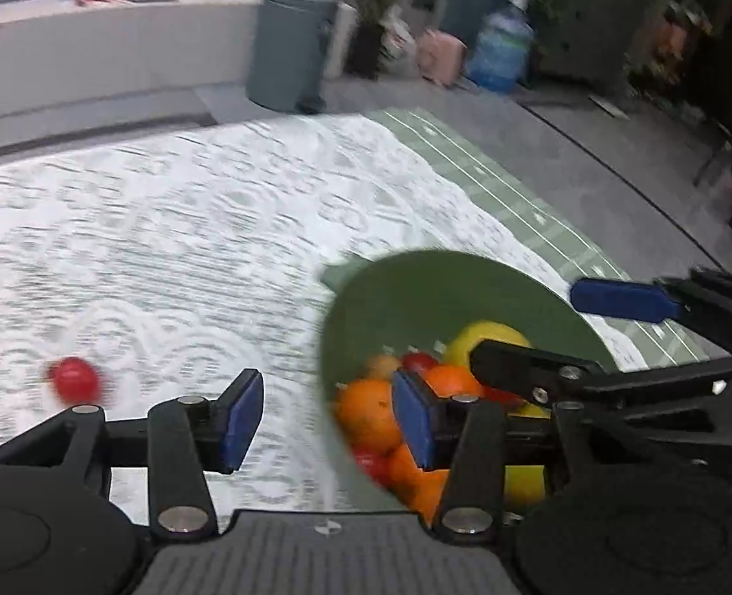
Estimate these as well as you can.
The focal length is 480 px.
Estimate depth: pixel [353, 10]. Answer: 63.2 inches
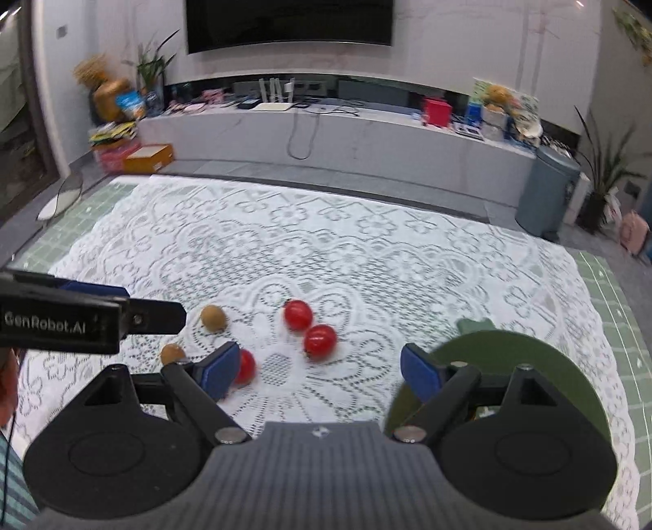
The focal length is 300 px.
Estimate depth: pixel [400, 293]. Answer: 14.1 inches
